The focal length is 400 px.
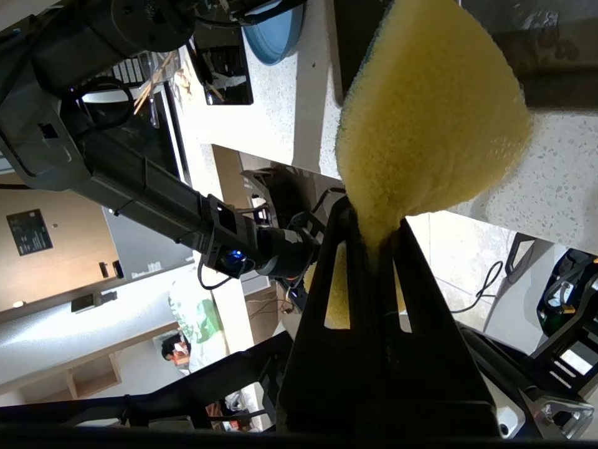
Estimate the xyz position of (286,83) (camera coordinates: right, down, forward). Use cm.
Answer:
(-1.8, -21.9, 62.9)

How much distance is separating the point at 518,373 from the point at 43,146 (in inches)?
25.61

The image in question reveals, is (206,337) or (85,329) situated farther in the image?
(85,329)

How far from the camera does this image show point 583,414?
70.8 cm

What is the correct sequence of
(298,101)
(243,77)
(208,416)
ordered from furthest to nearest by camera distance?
1. (243,77)
2. (298,101)
3. (208,416)

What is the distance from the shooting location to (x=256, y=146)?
0.825 metres

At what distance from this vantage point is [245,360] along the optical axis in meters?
0.353

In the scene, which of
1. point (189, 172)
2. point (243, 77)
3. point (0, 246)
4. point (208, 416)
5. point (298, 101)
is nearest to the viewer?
point (208, 416)

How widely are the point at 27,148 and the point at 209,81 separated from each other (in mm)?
633

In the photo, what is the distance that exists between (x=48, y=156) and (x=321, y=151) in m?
0.333

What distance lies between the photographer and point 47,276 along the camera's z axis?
3188 mm

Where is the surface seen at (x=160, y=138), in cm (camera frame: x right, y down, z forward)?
(-47.4, -29.7, 142.2)

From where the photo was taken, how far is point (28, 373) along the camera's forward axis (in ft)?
9.955

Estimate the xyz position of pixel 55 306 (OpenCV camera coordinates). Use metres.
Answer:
(-1.884, 0.636, 3.246)

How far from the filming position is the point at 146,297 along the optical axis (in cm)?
347.4

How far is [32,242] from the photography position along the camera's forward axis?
309.2cm

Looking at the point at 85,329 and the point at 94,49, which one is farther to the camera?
the point at 85,329

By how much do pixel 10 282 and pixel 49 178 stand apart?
3.271 metres

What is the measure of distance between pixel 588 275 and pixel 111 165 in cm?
102.8

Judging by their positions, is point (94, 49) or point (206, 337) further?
point (206, 337)

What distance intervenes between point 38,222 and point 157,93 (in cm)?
231.0

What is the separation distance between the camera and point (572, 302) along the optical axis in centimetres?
95.9

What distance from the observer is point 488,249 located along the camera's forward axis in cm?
126.1
